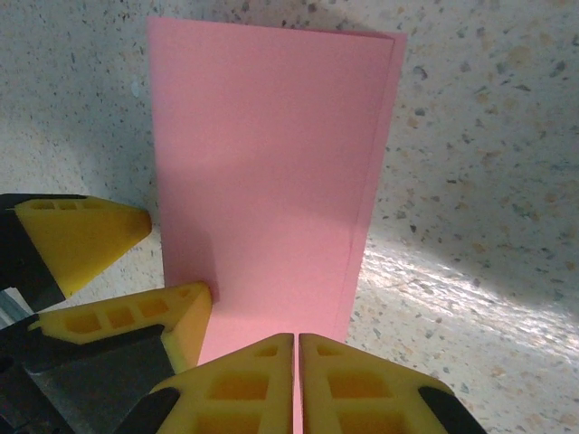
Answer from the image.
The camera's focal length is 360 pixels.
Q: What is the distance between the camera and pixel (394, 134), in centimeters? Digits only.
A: 10.7
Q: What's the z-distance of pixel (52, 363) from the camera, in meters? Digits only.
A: 0.100
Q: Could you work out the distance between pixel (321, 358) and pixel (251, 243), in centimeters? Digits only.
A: 7.5
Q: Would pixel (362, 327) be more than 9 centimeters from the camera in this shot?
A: Yes.
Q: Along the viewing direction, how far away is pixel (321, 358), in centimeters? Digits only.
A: 7.5
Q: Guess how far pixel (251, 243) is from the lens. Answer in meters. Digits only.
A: 0.144
